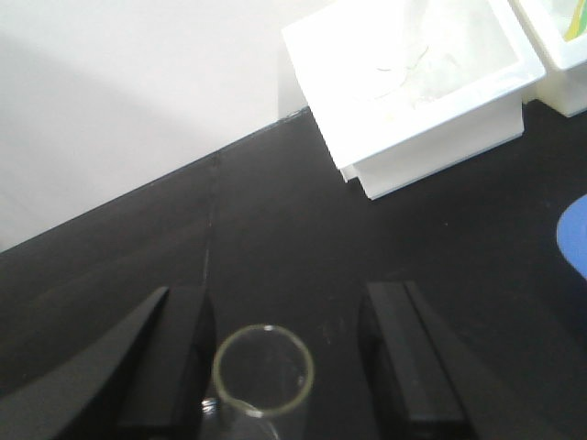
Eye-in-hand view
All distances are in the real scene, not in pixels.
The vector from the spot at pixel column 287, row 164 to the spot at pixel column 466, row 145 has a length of 20 cm.
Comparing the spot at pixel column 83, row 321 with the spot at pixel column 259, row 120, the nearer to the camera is the spot at pixel column 83, row 321.
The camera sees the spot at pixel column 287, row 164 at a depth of 49 cm.
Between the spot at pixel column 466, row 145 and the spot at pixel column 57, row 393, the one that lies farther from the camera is the spot at pixel column 466, row 145.
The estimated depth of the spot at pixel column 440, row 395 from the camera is 8 cm.
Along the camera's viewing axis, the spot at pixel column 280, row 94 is 60 cm out.
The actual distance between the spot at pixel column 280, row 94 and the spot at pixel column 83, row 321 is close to 36 cm.
